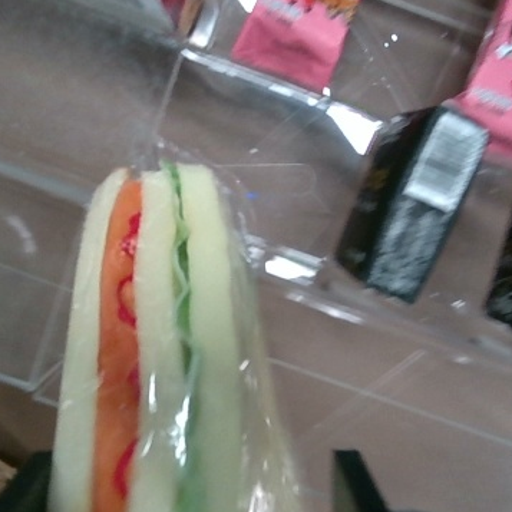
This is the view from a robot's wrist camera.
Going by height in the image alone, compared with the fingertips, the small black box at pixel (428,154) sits higher.
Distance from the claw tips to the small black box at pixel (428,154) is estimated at 13.4 cm.
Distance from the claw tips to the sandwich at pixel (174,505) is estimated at 3.0 cm.
